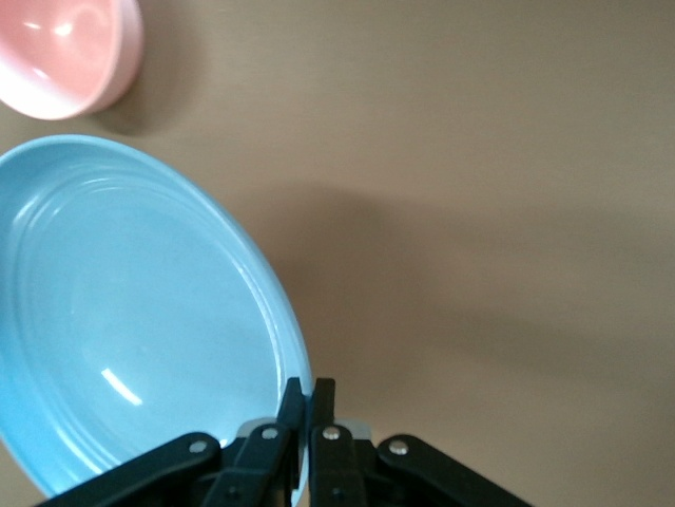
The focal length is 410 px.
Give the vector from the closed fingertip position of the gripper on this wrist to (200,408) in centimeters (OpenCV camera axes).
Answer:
(-4.8, 0.4, 0.6)

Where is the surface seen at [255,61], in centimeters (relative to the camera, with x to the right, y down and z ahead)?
(-6.4, -14.6, 30.7)

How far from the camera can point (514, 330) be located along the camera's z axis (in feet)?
1.030

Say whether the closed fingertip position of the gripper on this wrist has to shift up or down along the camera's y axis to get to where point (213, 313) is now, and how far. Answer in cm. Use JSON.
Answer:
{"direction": "up", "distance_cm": 3.6}

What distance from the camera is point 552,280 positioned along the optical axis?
0.299 meters

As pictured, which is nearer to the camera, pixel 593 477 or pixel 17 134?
pixel 593 477

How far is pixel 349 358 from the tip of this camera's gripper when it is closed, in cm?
19.1

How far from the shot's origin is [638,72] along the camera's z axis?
258 millimetres

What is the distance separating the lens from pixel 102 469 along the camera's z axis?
0.187 metres

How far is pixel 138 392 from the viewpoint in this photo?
0.571 feet

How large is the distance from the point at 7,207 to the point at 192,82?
0.667 ft

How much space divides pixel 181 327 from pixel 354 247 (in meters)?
0.181

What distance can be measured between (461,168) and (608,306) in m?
0.148

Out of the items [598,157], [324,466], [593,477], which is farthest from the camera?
[593,477]

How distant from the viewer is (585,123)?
0.271 meters

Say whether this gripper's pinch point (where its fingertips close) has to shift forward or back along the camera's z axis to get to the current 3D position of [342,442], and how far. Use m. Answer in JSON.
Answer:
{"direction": "back", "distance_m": 0.050}

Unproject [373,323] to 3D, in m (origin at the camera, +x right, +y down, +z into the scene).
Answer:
(0.028, 0.057, 0.338)

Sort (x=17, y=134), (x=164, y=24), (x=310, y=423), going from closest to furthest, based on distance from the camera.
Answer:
(x=310, y=423), (x=164, y=24), (x=17, y=134)

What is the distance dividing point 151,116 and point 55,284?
212 millimetres

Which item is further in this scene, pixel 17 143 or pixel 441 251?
pixel 17 143

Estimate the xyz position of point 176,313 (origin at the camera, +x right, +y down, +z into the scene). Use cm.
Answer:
(-6.7, 2.4, 16.6)

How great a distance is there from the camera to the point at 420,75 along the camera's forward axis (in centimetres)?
28.5

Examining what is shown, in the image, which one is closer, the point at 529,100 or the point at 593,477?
the point at 529,100

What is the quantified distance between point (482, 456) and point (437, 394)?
0.070m

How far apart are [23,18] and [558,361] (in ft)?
1.608

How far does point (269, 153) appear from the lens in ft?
1.058

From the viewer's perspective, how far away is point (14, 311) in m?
0.171
